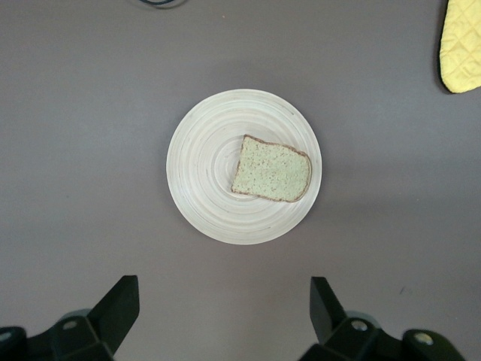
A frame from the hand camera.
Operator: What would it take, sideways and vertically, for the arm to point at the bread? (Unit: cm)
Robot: Right 6.9 centimeters, up 4.8 centimeters
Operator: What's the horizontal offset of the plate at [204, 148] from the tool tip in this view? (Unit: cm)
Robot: Left 6.7 centimeters
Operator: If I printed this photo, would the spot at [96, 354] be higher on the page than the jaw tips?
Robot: No
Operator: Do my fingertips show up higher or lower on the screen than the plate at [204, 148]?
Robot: Lower
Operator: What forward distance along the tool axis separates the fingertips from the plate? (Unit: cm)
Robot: Approximately 43.1 centimeters
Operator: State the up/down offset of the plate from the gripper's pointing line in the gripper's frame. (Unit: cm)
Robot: Up 9.6 centimeters
